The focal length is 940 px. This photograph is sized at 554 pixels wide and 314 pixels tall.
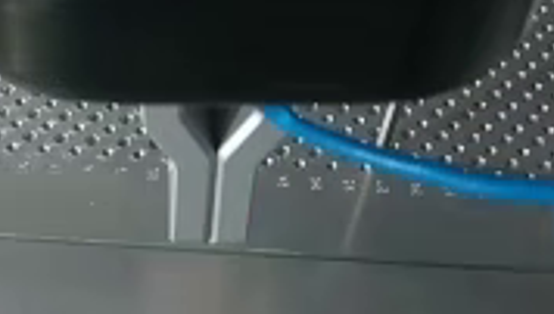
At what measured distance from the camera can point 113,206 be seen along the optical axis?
55.4 centimetres

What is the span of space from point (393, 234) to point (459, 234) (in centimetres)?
3.8

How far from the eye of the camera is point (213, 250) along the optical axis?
54.0 cm

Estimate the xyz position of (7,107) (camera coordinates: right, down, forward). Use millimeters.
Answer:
(-173, -33, 595)

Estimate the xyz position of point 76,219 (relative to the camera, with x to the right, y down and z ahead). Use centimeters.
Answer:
(-11.7, 3.6, 54.3)

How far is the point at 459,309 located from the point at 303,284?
85mm

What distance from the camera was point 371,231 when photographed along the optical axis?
1.859 ft

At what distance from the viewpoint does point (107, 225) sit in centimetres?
54.4

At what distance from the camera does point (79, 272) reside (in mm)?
519

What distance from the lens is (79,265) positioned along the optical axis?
0.52 meters

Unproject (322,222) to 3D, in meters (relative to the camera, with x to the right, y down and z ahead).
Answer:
(0.026, 0.039, 0.567)

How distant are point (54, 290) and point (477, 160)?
0.28 metres

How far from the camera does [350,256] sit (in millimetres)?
553

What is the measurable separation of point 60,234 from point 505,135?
11.50 inches

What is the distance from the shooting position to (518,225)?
1.918 feet

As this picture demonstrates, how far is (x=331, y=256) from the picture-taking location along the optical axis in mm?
551

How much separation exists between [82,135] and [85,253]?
0.304 feet
